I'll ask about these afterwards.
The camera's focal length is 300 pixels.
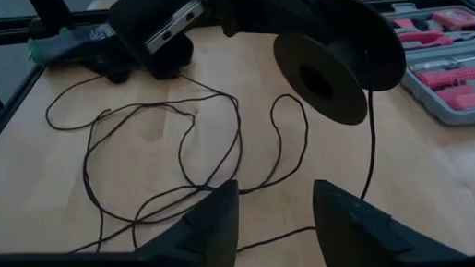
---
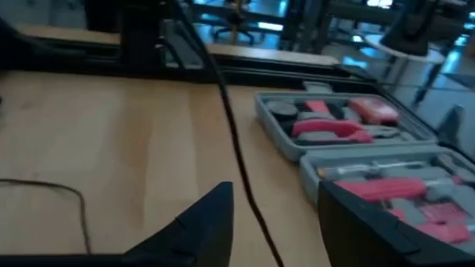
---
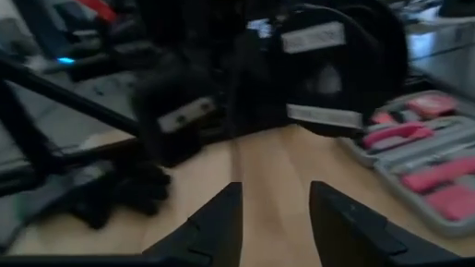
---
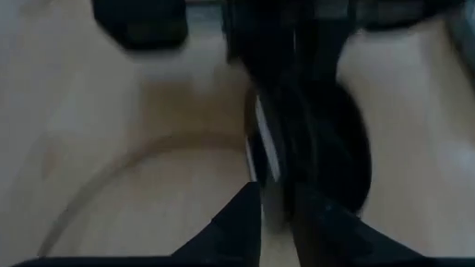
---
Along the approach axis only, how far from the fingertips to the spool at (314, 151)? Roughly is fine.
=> 25 millimeters.
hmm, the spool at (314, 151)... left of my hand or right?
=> Right.
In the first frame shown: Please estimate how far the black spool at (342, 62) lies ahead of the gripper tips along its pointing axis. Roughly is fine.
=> 65 millimeters.
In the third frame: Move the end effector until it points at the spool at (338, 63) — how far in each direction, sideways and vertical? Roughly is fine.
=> Right by 33 millimeters and up by 40 millimeters.
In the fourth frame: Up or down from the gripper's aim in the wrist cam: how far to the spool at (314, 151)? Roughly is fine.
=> Up by 6 millimeters.
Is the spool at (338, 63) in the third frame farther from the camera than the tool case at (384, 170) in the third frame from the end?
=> Nope.
